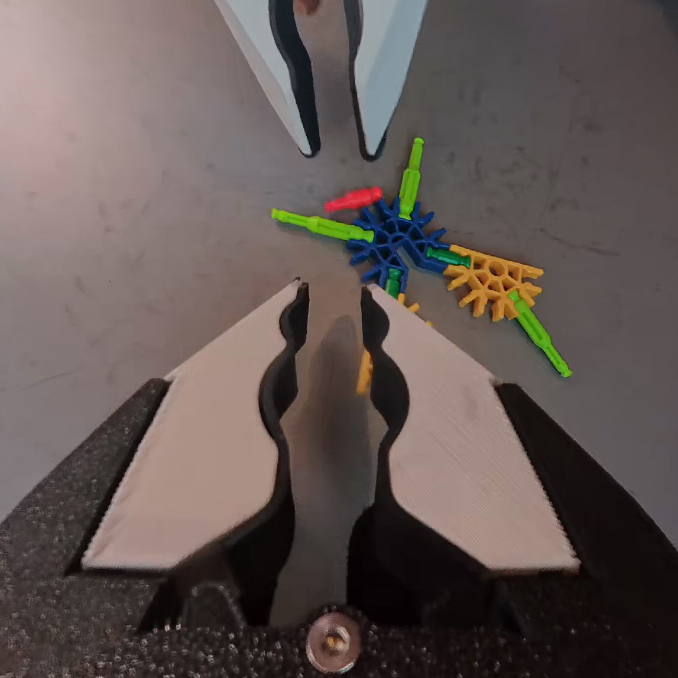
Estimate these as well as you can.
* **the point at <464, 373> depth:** 0.099 m
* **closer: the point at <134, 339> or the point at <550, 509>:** the point at <550, 509>
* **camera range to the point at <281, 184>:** 0.178 m
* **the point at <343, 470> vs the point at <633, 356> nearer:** the point at <343, 470>
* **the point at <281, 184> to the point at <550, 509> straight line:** 0.146 m
